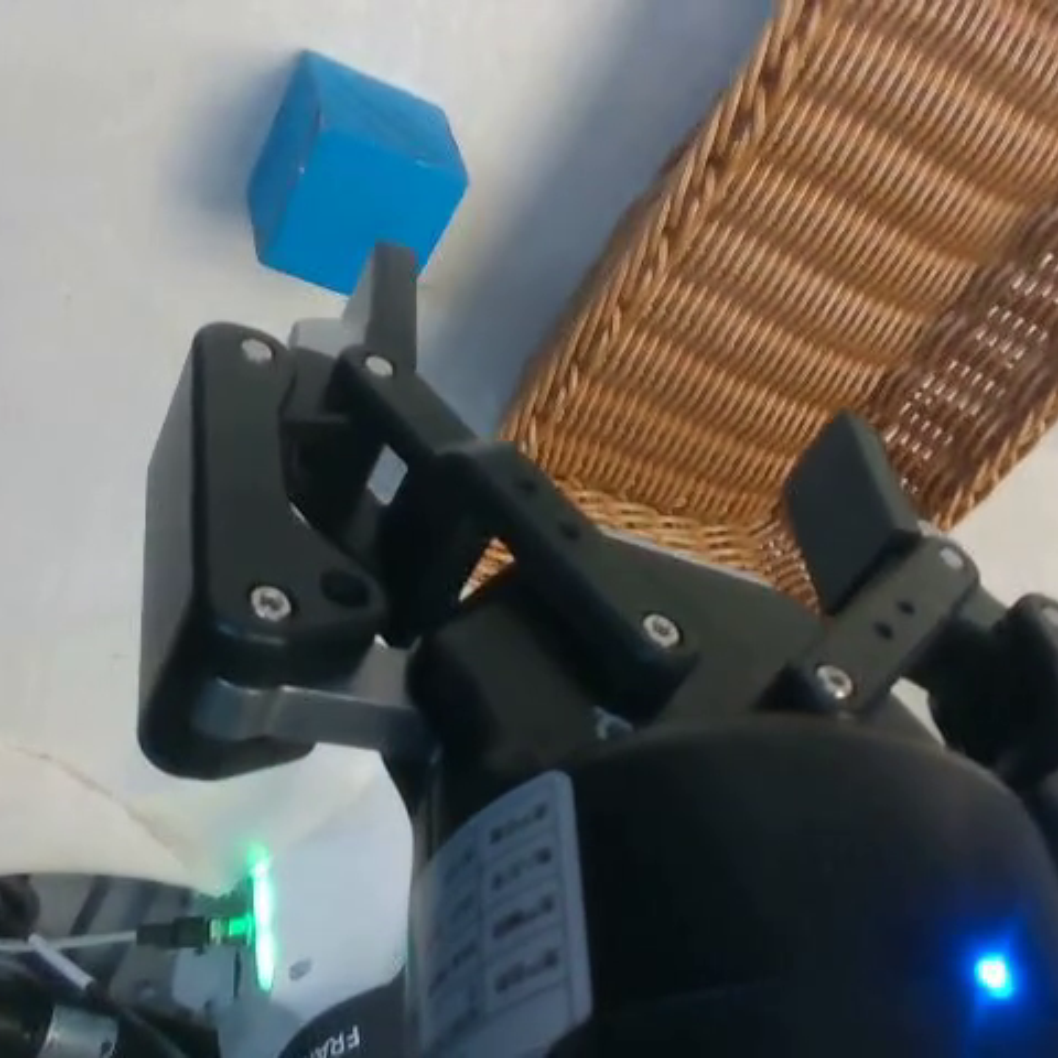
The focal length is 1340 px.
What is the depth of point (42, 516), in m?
0.521
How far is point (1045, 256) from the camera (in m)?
0.488
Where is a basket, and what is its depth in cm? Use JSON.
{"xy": [898, 232], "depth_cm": 48.2}
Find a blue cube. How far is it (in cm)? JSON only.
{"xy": [360, 166], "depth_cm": 39.1}
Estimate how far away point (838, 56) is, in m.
0.432
